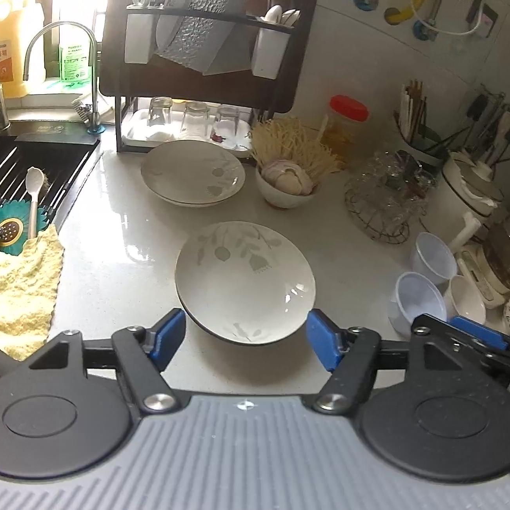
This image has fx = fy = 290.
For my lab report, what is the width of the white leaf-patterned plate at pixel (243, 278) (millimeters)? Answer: 187 millimeters.
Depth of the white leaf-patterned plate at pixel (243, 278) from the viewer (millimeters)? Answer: 405 millimeters.
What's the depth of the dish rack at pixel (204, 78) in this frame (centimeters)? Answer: 49.1 centimeters.
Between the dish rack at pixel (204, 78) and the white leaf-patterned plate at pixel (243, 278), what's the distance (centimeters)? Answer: 38.2 centimeters.
